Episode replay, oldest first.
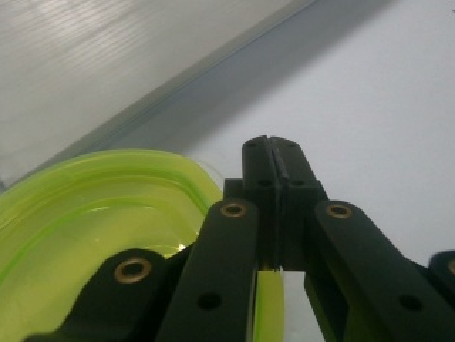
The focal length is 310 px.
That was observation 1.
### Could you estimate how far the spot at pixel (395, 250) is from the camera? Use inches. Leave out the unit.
2.4

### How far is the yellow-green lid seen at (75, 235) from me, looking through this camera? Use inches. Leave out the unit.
6.2

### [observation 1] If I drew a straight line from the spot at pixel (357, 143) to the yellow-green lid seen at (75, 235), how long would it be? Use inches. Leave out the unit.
6.4

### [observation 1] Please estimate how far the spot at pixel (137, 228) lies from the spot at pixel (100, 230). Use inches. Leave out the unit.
0.7

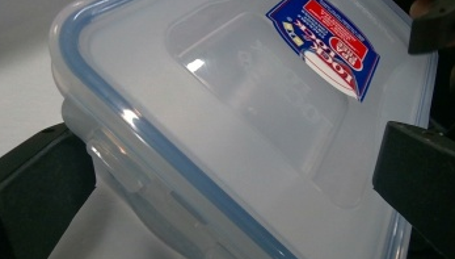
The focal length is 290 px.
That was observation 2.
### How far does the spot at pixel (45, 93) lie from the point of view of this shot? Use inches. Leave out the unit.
5.1

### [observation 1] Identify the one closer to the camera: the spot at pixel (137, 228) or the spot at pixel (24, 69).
spot at pixel (137, 228)

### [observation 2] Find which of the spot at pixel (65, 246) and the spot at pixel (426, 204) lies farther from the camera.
spot at pixel (65, 246)

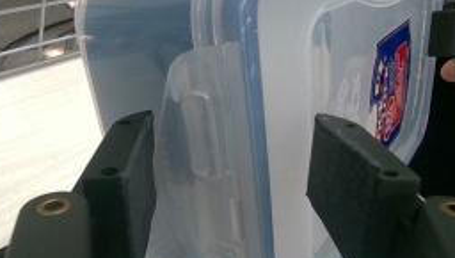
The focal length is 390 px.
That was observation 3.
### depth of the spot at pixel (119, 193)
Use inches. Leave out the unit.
3.0

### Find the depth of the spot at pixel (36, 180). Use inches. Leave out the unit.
15.0

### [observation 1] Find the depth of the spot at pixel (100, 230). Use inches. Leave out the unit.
6.3

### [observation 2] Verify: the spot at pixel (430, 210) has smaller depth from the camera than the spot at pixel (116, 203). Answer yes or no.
Yes

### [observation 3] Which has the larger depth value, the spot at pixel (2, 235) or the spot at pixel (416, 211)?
spot at pixel (2, 235)

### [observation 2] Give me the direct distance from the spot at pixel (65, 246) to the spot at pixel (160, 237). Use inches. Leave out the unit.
1.5

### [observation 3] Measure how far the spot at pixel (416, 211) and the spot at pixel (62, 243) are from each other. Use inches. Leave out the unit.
2.7

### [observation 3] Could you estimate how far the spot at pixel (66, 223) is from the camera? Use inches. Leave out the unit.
2.7

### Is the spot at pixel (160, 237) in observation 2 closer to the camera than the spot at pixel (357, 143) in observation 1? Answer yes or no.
Yes

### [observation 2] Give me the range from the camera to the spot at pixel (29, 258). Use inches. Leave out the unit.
2.3

